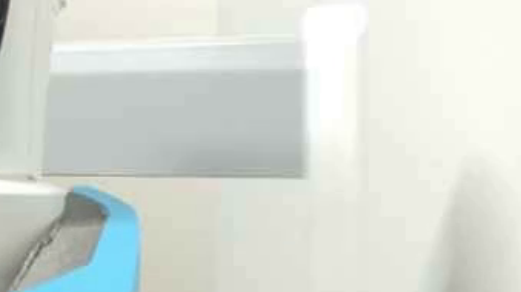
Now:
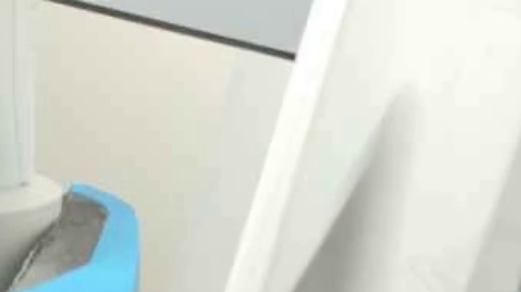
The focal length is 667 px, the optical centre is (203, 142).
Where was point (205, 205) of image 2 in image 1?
out of view
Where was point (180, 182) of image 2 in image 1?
[196, 232]
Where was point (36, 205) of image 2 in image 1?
moved
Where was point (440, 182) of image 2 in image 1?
out of view
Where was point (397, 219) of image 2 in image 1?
out of view
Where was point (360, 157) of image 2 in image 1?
[430, 264]
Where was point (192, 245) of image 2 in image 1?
out of view
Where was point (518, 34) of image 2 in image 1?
out of view
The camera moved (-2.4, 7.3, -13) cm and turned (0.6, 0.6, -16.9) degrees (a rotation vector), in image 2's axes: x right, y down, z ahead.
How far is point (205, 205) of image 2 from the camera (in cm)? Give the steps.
Match in image 1: out of view, so can't triangulate
Depth by eye ≈ 63.5 cm
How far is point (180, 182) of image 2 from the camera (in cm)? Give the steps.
Match in image 1: (196, 232)
Lens distortion: small
Corrected for the turn = (196, 232) rotated by (-0.6, -0.6, 16.9) degrees = (162, 232)
Shift in y = 232 - 182 = 50 px
Pixels from centre = 232 - 142 = 90 px
Depth = (focal length * move down - pixels from centre * move ahead) / shift = (667 * 7.3 - 90 * (-13)) / 50 = (4869.1 - (-1170)) / 50 = 6039.1 / 50 = 120.8 cm
